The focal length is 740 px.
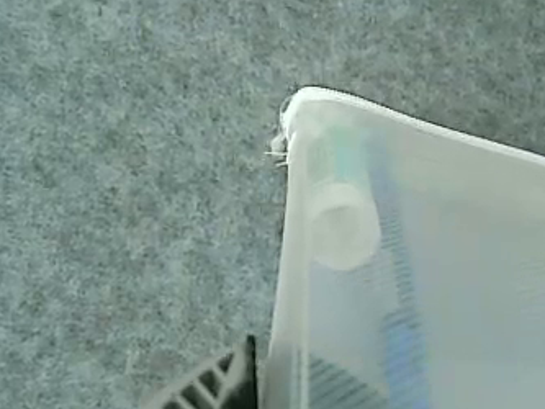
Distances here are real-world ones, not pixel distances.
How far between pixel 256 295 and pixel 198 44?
92mm

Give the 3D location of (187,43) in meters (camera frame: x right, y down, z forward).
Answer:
(-0.030, -0.057, 0.273)

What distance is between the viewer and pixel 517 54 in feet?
0.999

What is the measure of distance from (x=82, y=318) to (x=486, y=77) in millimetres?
181

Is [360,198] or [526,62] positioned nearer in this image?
[360,198]

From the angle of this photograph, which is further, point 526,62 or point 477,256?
point 526,62

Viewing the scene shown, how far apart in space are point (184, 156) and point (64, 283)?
5.9 cm

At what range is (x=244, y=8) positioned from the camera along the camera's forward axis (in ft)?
0.919

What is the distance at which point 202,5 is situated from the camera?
0.909ft

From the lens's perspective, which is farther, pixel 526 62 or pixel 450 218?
pixel 526 62

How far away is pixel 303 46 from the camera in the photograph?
0.283m

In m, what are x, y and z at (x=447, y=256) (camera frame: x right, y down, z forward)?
(0.058, 0.017, 0.239)

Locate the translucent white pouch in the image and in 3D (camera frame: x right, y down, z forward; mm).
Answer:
(517,295), at (83, 30, 241)

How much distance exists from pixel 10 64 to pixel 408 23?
146 millimetres

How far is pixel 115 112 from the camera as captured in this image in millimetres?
263

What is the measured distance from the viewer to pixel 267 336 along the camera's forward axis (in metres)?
0.259

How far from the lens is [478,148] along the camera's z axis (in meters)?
0.290

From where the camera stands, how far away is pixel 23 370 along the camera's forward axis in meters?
0.243
